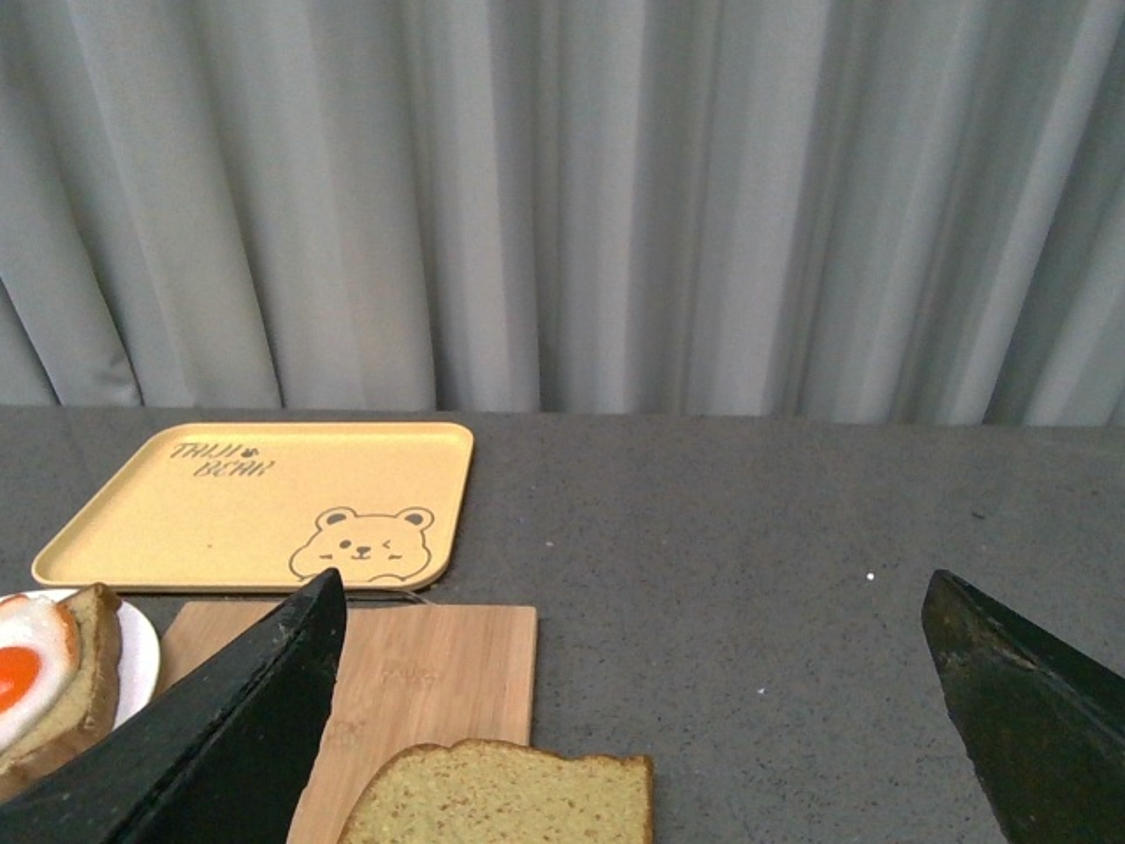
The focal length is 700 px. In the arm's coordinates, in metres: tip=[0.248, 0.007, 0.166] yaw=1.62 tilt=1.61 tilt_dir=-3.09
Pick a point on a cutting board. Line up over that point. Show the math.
Cutting board: pixel (442, 676)
Going straight down, the gripper lands: below the image
Error right in the image ≈ -0.089 m
Error up in the image ≈ 0.221 m
Image right, in the arm's axes = (cos(yaw), sin(yaw)) = (cos(1.62), sin(1.62)) = (-0.049, 0.999)
Image up, in the arm's axes = (-sin(yaw), cos(yaw)) = (-0.999, -0.049)
Move = error right * image right + error up * image up = -0.089 * (-0.049, 0.999) + 0.221 * (-0.999, -0.049) = (-0.216, -0.100) m
Goal = tip + move = (0.248, 0.007) + (-0.216, -0.100) = (0.032, -0.093) m
Length of the move = sqrt((-0.216)^2 + (-0.100)^2) = 0.238 m
Lined up to begin with (within 0.02 m)? 0.238 >= 0.02, so no
